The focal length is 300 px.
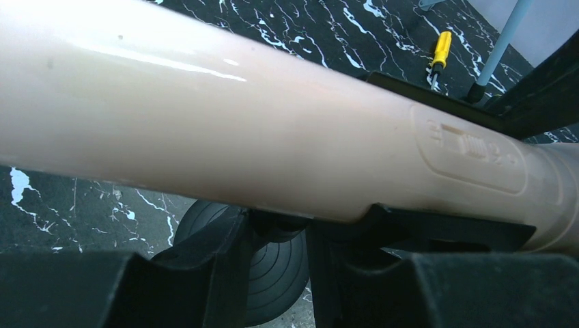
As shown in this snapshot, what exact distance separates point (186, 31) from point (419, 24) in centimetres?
52.1

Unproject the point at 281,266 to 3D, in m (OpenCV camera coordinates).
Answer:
(-0.002, 0.082, 0.241)

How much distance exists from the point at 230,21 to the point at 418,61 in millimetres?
272

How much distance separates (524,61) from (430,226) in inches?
24.90

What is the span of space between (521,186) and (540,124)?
0.03 meters

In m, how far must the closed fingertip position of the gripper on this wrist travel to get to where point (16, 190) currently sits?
0.21

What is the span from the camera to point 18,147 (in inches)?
2.01

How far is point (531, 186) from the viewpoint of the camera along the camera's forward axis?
7.0 cm

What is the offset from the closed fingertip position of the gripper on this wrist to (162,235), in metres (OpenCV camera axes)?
(-0.096, 0.037, 0.087)

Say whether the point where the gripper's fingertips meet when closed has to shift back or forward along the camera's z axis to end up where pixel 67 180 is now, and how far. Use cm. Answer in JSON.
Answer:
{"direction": "forward", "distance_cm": 8.4}

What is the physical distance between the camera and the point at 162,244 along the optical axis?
0.766ft

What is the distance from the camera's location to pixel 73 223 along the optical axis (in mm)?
222

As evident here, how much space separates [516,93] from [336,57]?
32.5 cm

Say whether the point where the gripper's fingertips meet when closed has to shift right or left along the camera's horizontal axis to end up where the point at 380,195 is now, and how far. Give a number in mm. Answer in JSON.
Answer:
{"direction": "right", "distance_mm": 22}

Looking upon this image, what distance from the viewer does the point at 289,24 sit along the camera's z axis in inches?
15.14

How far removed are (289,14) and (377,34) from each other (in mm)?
133

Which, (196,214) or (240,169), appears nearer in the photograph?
(240,169)

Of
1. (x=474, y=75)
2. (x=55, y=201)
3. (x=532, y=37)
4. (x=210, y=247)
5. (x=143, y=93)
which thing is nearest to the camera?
(x=143, y=93)

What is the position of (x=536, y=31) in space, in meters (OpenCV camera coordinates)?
(0.463, -0.248, 0.536)

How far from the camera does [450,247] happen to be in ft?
0.23

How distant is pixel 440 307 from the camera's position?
0.03 metres

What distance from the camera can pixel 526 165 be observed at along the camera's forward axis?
7.1 centimetres

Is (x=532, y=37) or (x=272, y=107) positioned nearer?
(x=272, y=107)

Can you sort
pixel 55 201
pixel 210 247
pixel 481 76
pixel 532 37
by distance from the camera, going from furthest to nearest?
1. pixel 532 37
2. pixel 481 76
3. pixel 55 201
4. pixel 210 247

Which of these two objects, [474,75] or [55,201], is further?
[474,75]

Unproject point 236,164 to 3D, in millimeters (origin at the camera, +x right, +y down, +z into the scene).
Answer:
(-9, -1, 58)

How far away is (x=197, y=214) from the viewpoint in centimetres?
23.8
